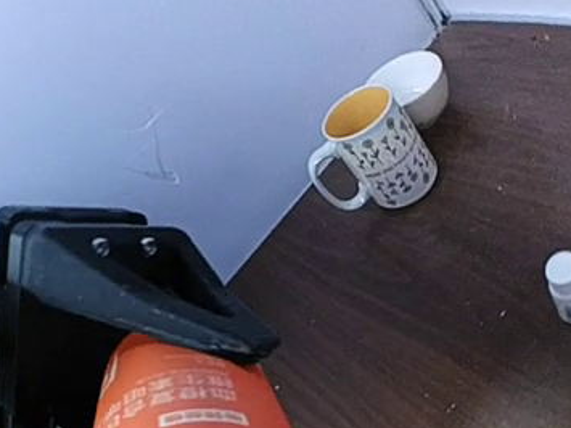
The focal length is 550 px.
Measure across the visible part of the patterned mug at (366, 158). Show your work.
Actual span ≈ 13.9 cm
Opposite edges: (334, 103), (396, 210)
Apparent span = √((396 − 334)² + (210 − 103)²) = 124 px
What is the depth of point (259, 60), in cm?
70.7
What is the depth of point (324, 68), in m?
0.749
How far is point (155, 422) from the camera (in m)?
0.108
